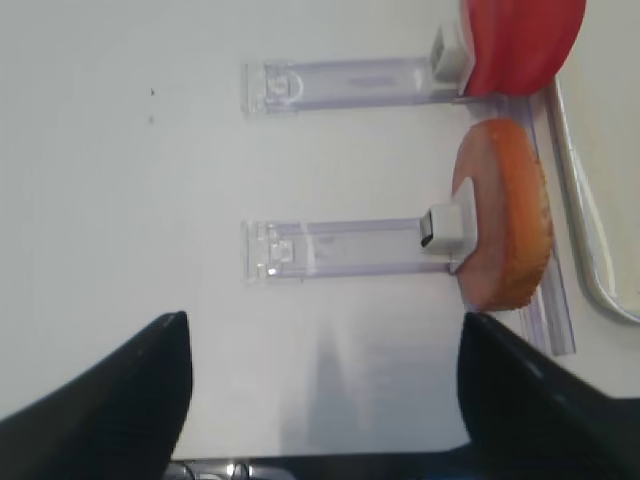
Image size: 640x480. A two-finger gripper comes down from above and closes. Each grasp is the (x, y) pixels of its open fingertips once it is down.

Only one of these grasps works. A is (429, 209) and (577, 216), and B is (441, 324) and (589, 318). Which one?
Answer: A

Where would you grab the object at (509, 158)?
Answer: [[431, 200], [571, 197]]

